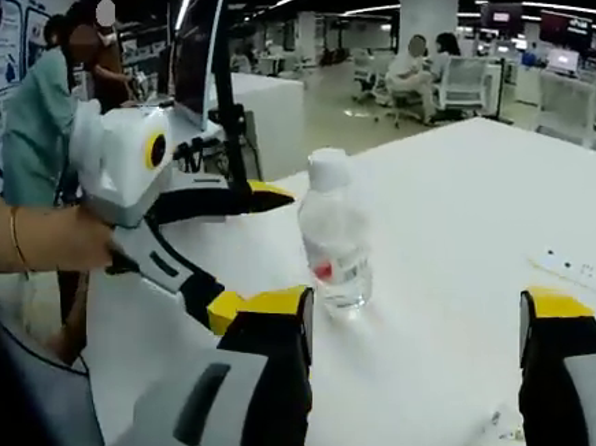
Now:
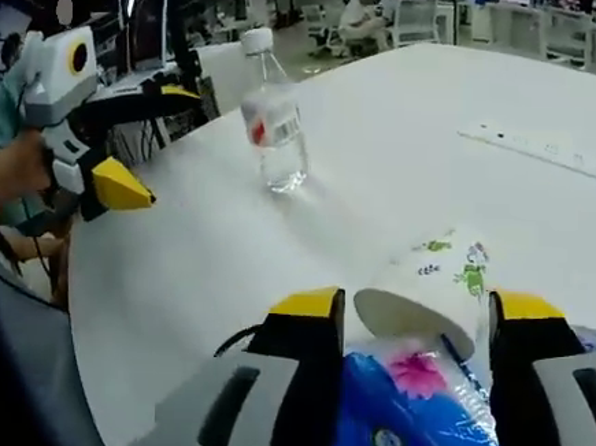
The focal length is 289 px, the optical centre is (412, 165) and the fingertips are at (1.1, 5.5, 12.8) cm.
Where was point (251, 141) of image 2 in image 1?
[313, 274]
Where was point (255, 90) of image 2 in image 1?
[328, 238]
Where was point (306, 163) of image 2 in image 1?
[369, 290]
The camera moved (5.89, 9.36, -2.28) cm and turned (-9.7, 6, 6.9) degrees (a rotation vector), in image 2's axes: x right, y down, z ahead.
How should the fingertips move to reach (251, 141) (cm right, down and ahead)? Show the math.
In image 1: (313, 274)
Lens distortion: too large to triangulate
Depth by eye ≈ 26.8 cm
Right of the camera ≈ -16.9 cm
Down from the camera ≈ -2.5 cm
Offset = (right, down, depth) - fingertips = (-16.9, -2.5, 26.8) - (1.1, 5.5, 12.8) = (-18.0, -8.0, 14.0) cm
Would closing now pinch that exact spot? no
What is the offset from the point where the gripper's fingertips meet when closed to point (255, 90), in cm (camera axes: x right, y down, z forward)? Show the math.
In image 1: (328, 238)
Lens distortion: too large to triangulate
Depth by eye ≈ 23.5 cm
Right of the camera ≈ -14.7 cm
Down from the camera ≈ -6.9 cm
Offset = (right, down, depth) - fingertips = (-14.7, -6.9, 23.5) - (1.1, 5.5, 12.8) = (-15.8, -12.4, 10.7) cm
Would closing now pinch that exact spot? no
